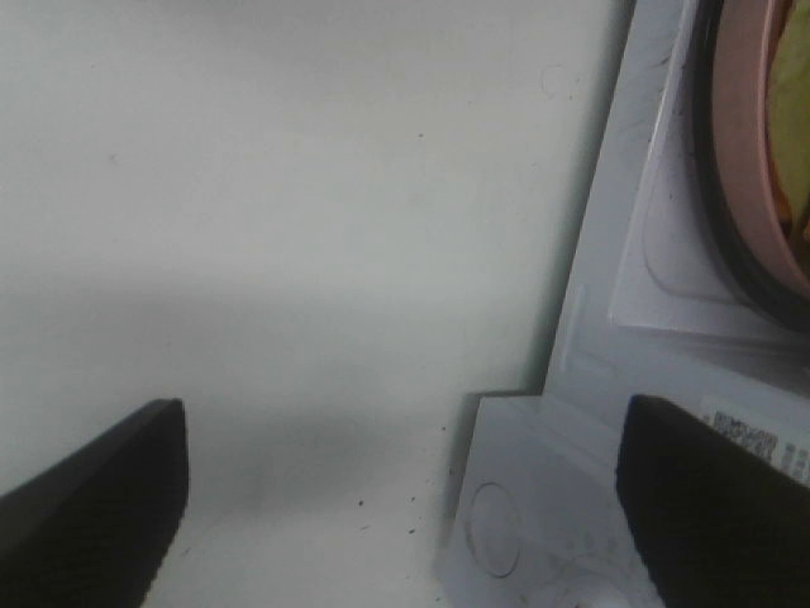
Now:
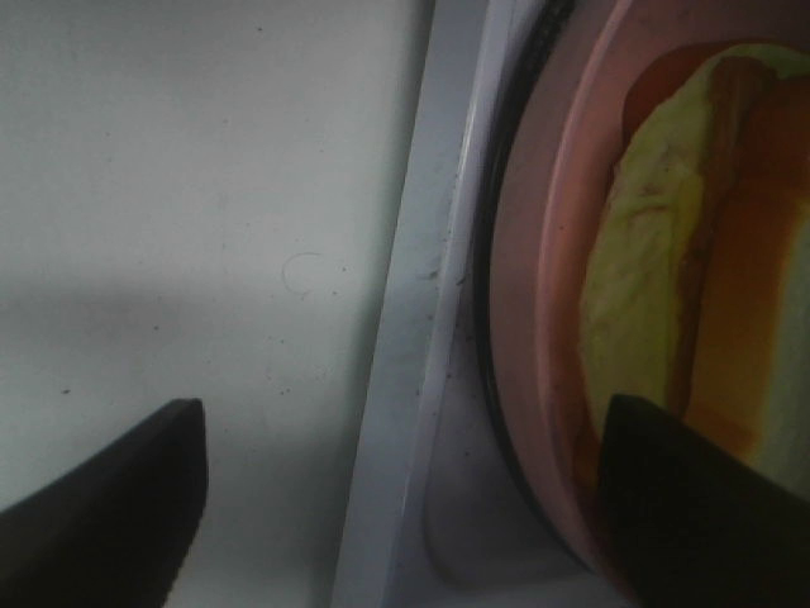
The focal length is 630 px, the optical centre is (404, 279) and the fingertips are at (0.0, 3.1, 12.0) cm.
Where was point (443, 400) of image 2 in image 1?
[664, 150]
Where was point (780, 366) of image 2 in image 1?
out of view
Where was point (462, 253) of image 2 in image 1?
[686, 45]
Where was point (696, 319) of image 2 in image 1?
out of view
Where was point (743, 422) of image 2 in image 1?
out of view
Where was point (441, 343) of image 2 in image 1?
[667, 107]
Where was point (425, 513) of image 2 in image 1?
[644, 236]
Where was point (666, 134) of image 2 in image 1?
out of view
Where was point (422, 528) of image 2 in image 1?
[642, 246]
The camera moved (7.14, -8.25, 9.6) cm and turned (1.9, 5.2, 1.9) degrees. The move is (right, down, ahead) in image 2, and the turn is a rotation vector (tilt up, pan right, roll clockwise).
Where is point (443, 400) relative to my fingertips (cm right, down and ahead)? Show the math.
Same point in image 1: (664, 150)
Lens distortion: small
Without the rotation = (664, 150) rotated by (-1.9, -5.2, -1.9) degrees = (594, 168)
Parallax in y = 168 - 400 = -232 px
Pixels from centre = 168 - 279 = -111 px
Depth = (focal length * move down - pixels from centre * move ahead) / parallax = (630 * (-8.25) - (-111) * 9.6) / (-232) = (-5197.5 - (-1065.6)) / (-232) = -4131.9 / (-232) = 17.8 cm
Right of the camera = (x - centre x) * depth / focal length = (443 - 404) * 17.8 / 630 = 1.1 cm
Down from the camera = (y - centre y) * depth / focal length = (400 - 279) * 17.8 / 630 = 3.4 cm
Offset = (right, down, depth) - fingertips = (1.1, 3.4, 17.8) - (0.0, 3.1, 12.0) = (1.1, 0.3, 5.8) cm
Is that point where the fingertips would close? no
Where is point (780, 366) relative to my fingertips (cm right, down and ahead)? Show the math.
Same point in image 1: out of view, so can't triangulate
Depth by eye ~ 15.2 cm
Right of the camera ~ 8.9 cm
Down from the camera ~ 2.1 cm
Offset = (right, down, depth) - fingertips = (8.9, 2.1, 15.2) - (0.0, 3.1, 12.0) = (8.9, -1.0, 3.2) cm
Is that point where the fingertips would close? no
